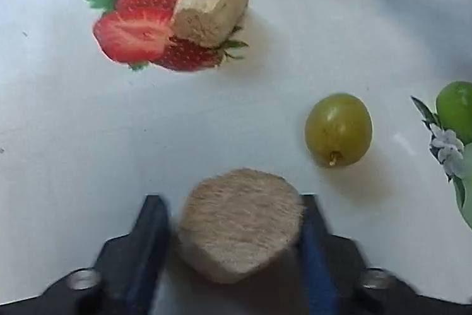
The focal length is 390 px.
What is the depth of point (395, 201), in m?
0.144
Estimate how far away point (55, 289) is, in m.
0.072
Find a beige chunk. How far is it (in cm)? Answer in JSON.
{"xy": [240, 219], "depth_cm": 10.7}
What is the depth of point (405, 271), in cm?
12.8
